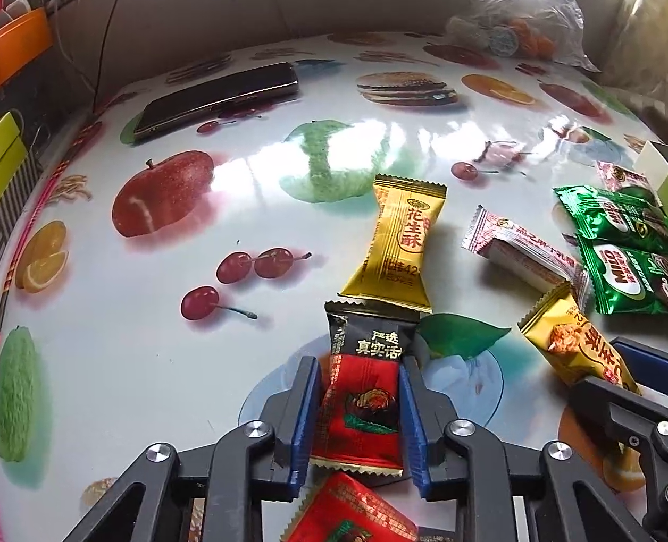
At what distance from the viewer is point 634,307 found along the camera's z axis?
119 mm

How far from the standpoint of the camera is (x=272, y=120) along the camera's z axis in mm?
237

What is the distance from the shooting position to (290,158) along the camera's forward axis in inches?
8.11

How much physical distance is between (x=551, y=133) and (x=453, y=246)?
18.3 cm

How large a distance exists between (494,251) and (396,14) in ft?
1.53

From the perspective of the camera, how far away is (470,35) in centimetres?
33.9

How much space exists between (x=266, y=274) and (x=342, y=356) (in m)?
0.06

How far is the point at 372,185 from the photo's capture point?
18.6cm

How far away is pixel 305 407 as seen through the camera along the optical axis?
8.9 cm

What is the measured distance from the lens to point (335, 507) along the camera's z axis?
0.300 feet

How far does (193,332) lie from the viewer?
0.462ft

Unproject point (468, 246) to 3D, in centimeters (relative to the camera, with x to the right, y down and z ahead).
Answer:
(6.3, -1.2, 14.5)

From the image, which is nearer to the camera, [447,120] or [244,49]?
[447,120]

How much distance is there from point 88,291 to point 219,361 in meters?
0.11

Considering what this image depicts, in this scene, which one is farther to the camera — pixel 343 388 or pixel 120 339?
pixel 120 339

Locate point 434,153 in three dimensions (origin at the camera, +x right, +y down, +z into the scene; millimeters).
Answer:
(67, -80, 203)

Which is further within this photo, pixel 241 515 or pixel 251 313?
pixel 251 313

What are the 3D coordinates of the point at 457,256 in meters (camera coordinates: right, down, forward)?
(0.061, -0.007, 0.156)

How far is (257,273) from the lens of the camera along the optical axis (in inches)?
6.17

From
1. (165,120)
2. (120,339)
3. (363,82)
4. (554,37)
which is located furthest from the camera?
(554,37)

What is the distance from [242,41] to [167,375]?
467 mm

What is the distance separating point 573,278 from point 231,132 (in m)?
0.25

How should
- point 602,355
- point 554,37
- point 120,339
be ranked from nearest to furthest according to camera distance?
point 602,355 < point 120,339 < point 554,37
